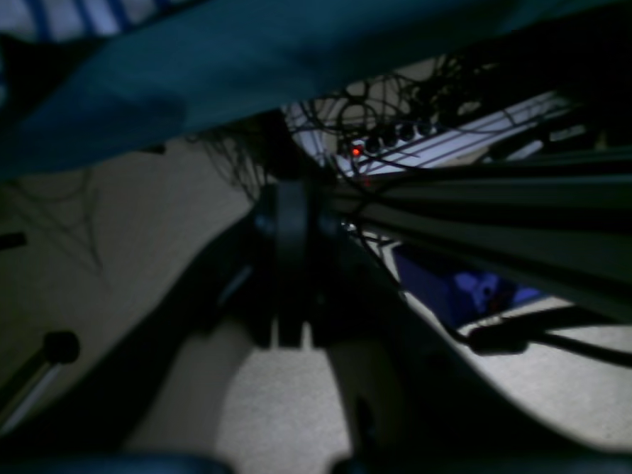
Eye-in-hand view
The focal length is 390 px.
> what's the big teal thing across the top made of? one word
Fabric
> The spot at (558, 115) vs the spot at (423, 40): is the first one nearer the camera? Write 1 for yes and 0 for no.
0
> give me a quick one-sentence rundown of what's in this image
A dim, downward view past a blurry dark gripper shows a pale speckled floor with tangled cables, some electronics with a small red light, and teal and striped fabric along the top.
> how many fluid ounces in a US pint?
There are 16 US fluid ounces in a US pint.
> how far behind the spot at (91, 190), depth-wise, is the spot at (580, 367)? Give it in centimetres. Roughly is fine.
19 cm, approximately.
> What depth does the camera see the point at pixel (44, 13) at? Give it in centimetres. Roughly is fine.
The depth is 12 cm.
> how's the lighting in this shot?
Very dim and underexposed
